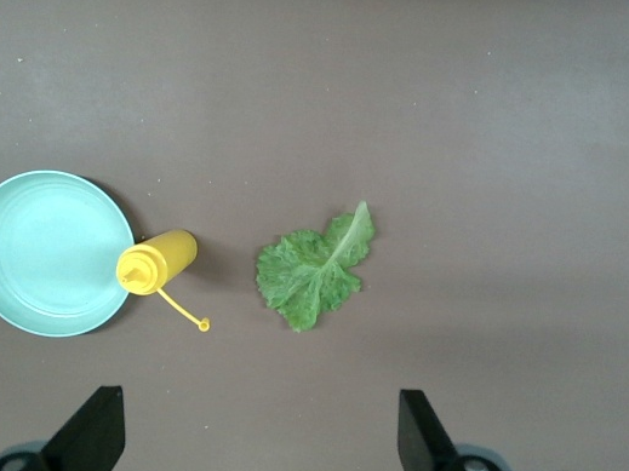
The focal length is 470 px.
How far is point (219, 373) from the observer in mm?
589

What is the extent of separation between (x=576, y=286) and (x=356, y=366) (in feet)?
0.946

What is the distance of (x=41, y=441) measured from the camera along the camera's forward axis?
59.3cm

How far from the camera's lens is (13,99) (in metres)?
0.531

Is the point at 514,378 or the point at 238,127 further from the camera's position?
the point at 514,378

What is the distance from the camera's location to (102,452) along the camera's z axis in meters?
0.131

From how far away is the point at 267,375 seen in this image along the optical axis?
0.592 meters

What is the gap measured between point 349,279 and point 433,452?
1.477ft

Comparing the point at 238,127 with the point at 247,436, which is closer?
the point at 238,127

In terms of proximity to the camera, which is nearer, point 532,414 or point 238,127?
point 238,127

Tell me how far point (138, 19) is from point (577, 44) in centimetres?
50.7

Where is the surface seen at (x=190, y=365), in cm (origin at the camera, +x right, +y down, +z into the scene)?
(-15.6, 16.3, 58.6)

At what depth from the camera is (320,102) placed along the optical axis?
546 millimetres

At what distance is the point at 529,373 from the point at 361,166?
0.338 metres

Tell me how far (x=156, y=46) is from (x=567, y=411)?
2.224 feet

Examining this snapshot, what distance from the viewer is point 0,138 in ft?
1.762

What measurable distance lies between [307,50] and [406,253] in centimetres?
26.7

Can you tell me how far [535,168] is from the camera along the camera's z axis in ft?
1.857

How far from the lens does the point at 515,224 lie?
57.5 cm

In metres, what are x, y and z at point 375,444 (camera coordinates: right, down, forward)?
(0.078, 0.271, 0.610)

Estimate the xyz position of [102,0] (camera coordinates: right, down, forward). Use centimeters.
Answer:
(-24.2, -26.9, 51.9)
